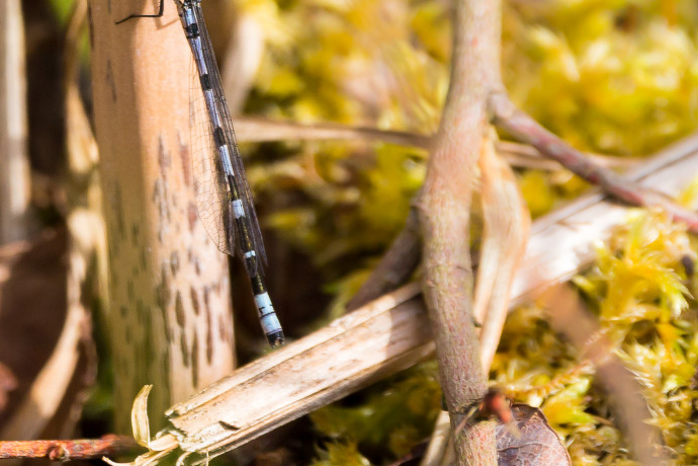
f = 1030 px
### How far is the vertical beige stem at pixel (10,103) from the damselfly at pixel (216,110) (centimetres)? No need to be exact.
3 centimetres

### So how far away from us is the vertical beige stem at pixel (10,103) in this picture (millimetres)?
92 millimetres from the camera.

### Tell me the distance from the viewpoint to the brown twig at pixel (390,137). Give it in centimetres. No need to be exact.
8 centimetres or so.

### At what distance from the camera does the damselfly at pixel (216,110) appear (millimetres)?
Estimated at 74 millimetres.

